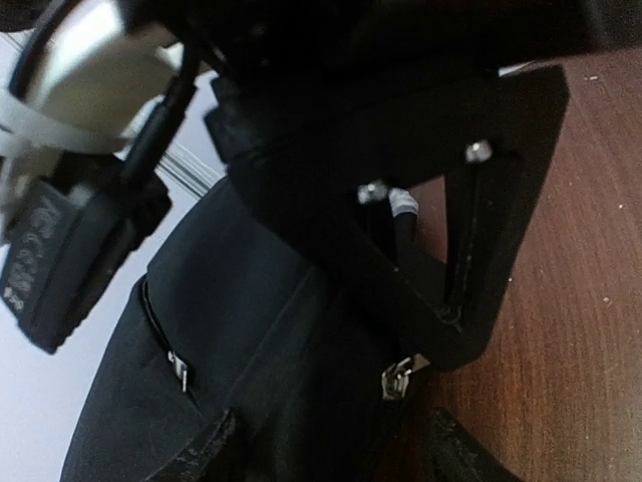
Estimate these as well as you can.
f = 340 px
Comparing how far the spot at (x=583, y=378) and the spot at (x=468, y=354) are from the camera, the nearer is the spot at (x=468, y=354).
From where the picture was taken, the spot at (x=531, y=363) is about 14.4 centimeters away.
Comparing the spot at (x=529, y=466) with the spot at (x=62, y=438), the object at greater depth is the spot at (x=62, y=438).
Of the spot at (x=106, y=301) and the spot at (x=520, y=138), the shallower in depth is the spot at (x=520, y=138).
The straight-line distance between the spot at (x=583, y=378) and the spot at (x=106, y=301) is 56.2 centimeters.
